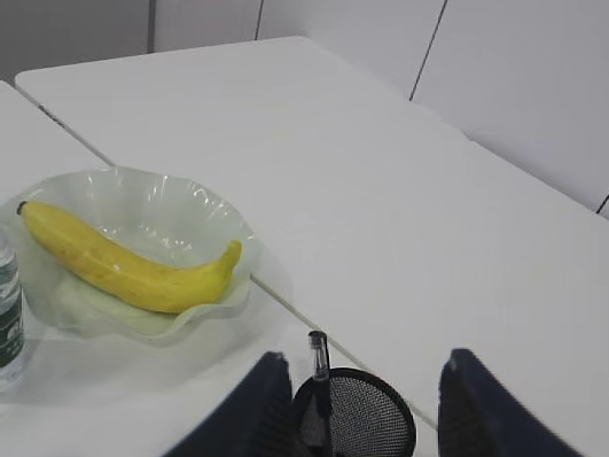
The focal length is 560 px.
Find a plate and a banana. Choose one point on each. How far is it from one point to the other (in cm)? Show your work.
Plate: at (169, 218), depth ~ 58.1 cm
Banana: at (151, 286), depth ~ 49.2 cm
Gap in the image plane ~ 6.6 cm
Depth gap = 58.1 - 49.2 = 8.9 cm
Straight-line distance = sqrt(gap in the image plane**2 + depth gap**2) = sqrt(6.6**2 + 8.9**2) = 11.1 cm
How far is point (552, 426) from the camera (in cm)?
54.9
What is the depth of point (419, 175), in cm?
86.4
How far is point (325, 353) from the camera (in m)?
0.365
